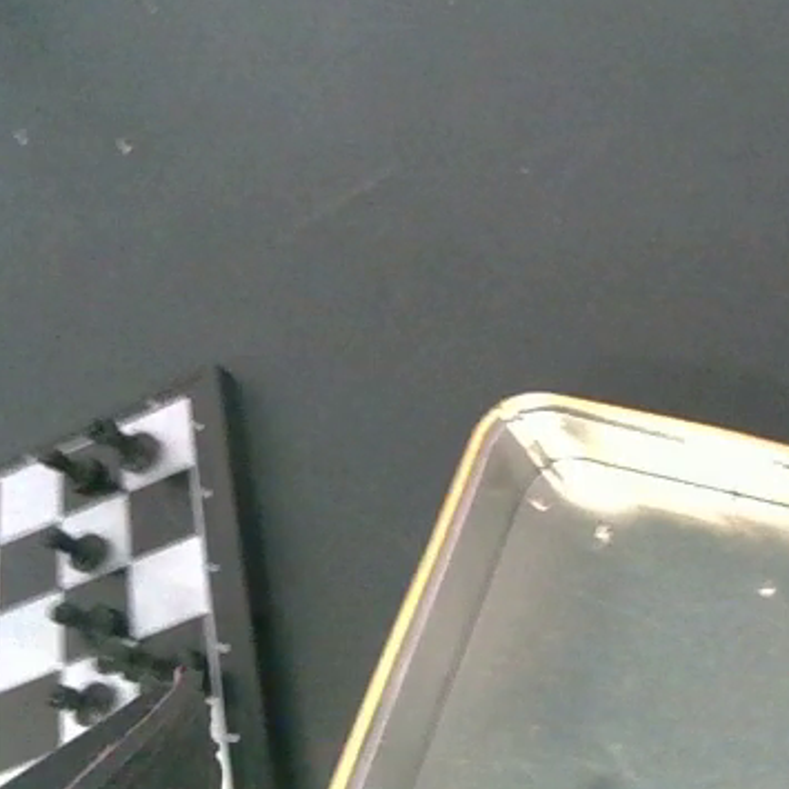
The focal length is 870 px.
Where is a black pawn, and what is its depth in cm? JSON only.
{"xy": [138, 450], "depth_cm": 35.0}
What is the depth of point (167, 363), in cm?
39.7
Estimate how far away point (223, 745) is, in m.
0.29
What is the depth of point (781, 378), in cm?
30.5
